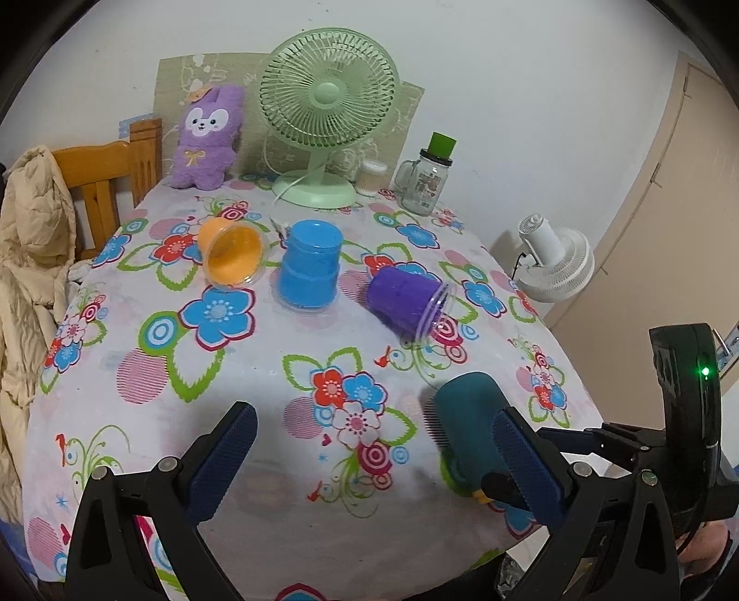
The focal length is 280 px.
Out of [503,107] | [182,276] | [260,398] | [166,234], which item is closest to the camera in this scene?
[260,398]

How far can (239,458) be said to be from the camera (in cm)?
9.0

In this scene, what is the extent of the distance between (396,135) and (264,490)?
2.302 feet

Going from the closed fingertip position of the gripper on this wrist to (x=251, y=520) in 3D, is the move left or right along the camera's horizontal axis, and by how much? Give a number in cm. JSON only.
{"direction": "left", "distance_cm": 8.3}

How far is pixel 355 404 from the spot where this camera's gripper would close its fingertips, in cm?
11.8

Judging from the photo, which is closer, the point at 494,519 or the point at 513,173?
the point at 494,519

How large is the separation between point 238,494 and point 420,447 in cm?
15.5

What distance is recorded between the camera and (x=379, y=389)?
0.259m

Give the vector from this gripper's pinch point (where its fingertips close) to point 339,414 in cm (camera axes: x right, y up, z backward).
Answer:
(-2.7, -4.3, -9.9)

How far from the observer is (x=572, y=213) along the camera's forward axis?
868 millimetres

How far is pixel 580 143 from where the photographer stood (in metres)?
0.629

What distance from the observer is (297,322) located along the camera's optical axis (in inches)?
11.27

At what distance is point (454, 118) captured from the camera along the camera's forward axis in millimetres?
552

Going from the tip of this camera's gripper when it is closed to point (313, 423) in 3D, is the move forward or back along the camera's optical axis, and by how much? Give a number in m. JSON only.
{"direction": "forward", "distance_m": 0.087}

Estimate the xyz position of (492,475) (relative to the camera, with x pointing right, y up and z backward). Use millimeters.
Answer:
(69, -88, -137)

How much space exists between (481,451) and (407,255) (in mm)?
327

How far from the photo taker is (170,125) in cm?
37.9

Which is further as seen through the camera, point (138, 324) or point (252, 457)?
point (138, 324)

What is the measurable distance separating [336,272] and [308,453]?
177mm

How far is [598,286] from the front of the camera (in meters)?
0.994

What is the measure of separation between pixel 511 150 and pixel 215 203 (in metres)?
0.773

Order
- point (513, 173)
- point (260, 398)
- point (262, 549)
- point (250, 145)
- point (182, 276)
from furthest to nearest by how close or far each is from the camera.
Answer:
point (513, 173), point (250, 145), point (182, 276), point (260, 398), point (262, 549)

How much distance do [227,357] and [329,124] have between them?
353 mm

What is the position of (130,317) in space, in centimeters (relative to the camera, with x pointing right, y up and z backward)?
(-25.6, 0.5, -22.0)

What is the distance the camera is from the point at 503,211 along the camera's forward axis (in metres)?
0.805

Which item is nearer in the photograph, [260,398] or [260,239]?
[260,398]

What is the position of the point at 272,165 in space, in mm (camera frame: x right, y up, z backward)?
(-226, 356, -545)
